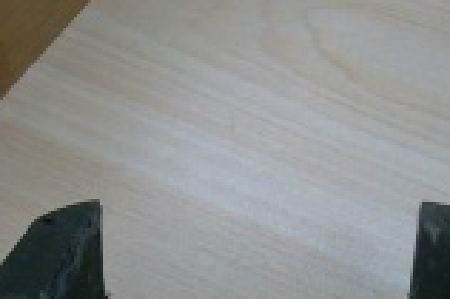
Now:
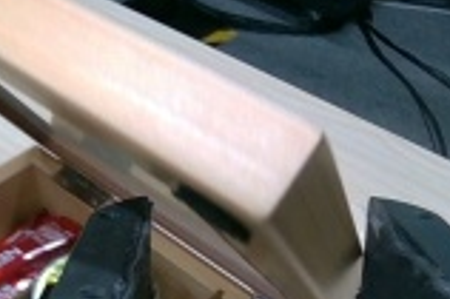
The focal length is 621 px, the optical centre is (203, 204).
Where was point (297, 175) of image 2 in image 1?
moved
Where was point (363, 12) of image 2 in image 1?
out of view
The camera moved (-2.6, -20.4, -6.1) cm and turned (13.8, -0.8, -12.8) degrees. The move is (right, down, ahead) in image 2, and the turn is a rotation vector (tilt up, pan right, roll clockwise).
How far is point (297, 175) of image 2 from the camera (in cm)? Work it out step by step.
Match in image 1: it moved, so can't triangulate
Depth ~ 7.2 cm
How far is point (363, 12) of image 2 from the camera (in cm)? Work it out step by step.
Match in image 1: out of view, so can't triangulate
Depth ~ 190.2 cm
